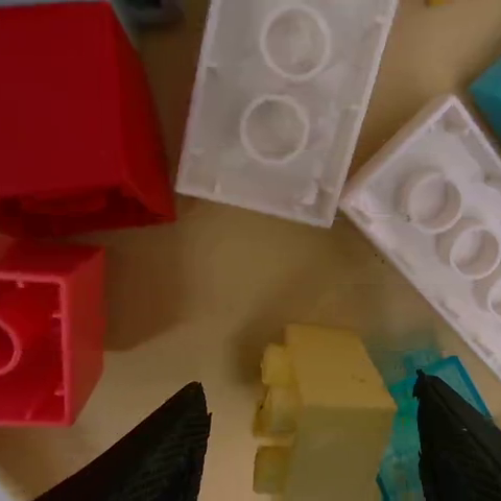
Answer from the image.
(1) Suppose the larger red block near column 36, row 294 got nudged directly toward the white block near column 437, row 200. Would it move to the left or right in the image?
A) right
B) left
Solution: A
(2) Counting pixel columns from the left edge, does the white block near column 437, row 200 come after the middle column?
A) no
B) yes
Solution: B
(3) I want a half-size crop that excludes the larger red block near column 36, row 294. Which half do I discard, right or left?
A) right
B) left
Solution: B
